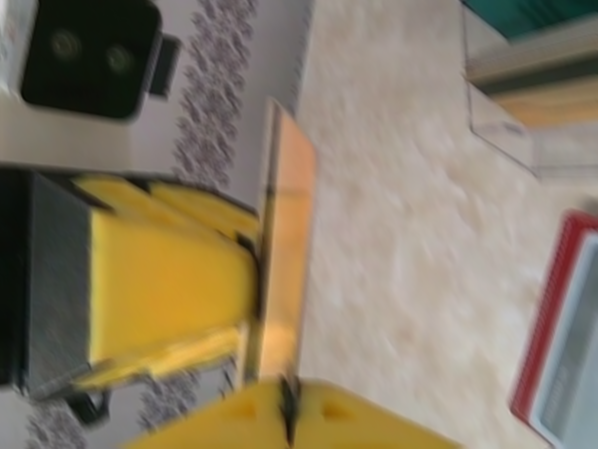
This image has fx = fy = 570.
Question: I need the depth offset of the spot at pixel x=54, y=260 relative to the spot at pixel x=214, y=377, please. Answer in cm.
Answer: -62.7 cm

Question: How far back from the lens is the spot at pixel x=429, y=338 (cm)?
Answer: 35.9 cm

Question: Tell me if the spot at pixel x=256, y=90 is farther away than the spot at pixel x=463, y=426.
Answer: yes

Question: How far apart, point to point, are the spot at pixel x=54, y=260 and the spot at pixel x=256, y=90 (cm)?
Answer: 56.0 cm

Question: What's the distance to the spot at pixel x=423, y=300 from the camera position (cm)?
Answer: 36.8 cm

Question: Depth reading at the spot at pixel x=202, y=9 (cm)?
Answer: 62.7 cm

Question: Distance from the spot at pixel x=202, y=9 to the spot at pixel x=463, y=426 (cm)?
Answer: 50.7 cm

